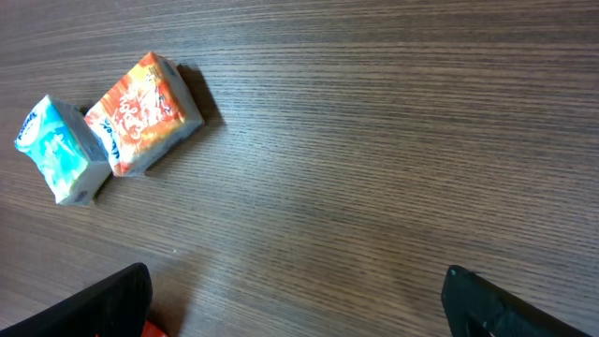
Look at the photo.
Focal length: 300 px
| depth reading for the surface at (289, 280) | 187mm |
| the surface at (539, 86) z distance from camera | 137mm |
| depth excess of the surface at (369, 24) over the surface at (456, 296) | 76mm |
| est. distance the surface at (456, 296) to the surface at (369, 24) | 138mm |
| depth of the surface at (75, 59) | 254mm |
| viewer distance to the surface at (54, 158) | 225mm |
